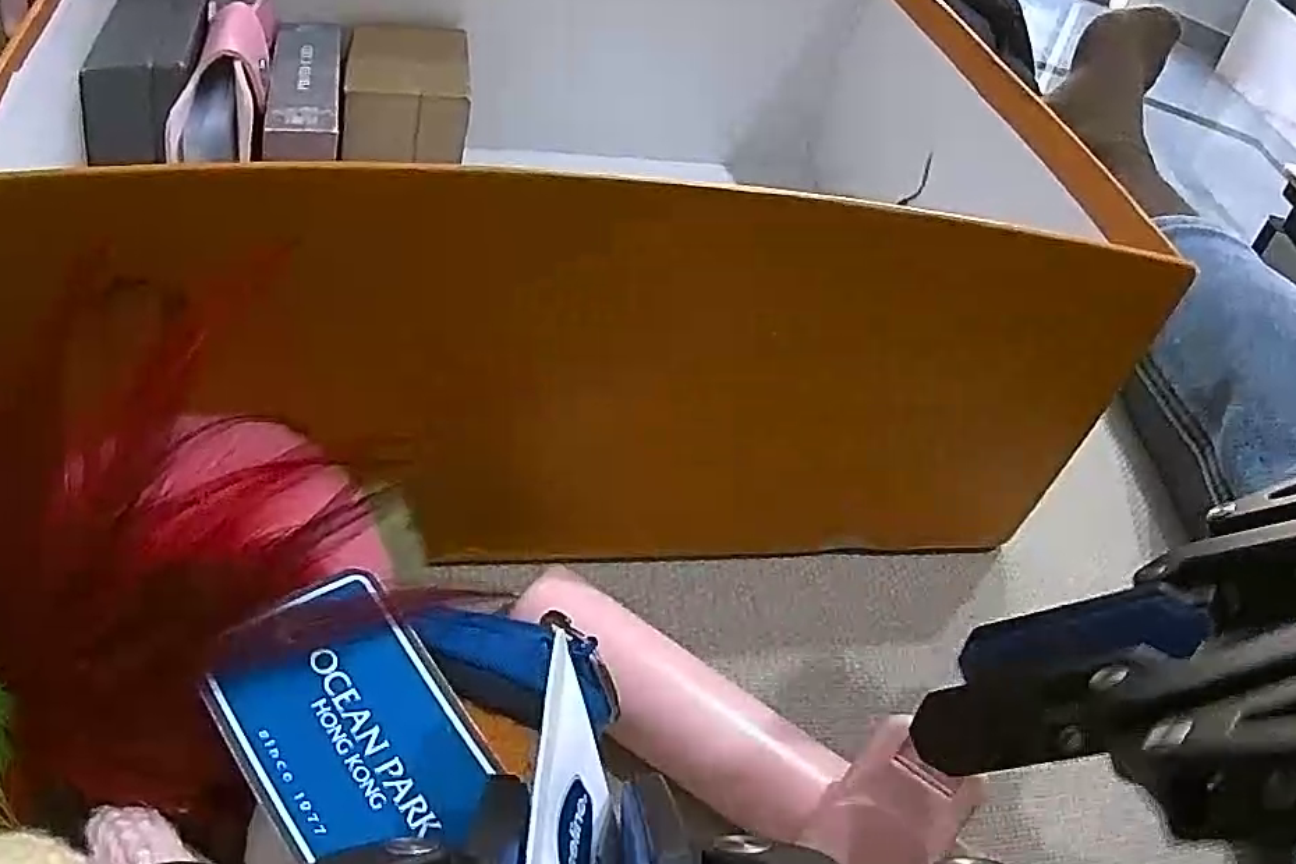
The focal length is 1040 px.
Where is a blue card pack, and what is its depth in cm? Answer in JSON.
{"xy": [356, 746], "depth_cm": 16.8}
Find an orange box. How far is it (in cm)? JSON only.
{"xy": [758, 268], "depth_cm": 20.3}
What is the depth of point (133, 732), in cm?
16.8
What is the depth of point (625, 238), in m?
0.192
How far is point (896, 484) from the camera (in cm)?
27.3
